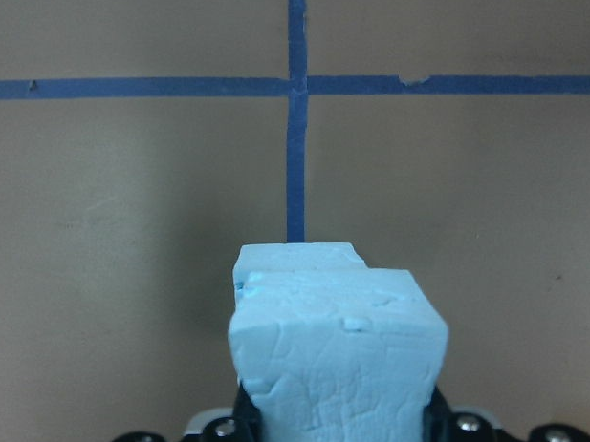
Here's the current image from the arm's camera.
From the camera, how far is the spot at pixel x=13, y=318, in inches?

Looks like 10.0 inches.

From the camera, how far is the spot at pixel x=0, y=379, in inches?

Looks like 10.2 inches.

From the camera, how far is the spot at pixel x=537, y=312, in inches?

Looks like 10.3 inches.

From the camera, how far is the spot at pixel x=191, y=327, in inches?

Looks like 10.1 inches.

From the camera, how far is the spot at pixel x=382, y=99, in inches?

Looks like 9.5 inches.

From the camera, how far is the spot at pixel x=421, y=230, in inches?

Looks like 9.9 inches.

